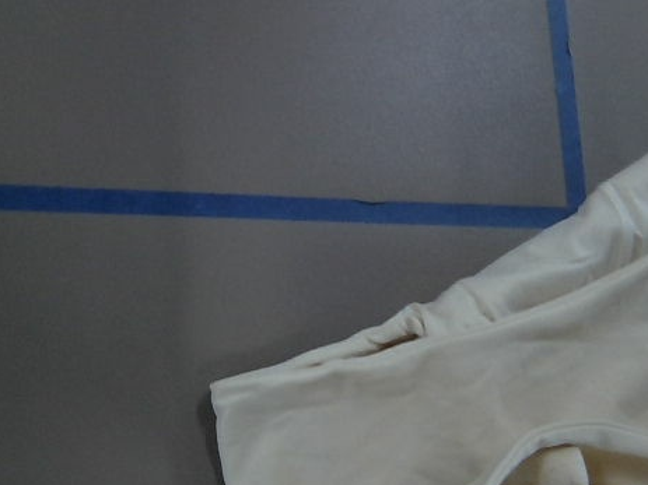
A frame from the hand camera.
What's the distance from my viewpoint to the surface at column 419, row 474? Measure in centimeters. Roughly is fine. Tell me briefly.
25 centimeters from the camera.
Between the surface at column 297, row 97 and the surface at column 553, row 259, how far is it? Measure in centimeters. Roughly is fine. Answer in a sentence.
They're about 13 centimeters apart.
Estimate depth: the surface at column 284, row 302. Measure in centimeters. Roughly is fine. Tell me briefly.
26 centimeters.
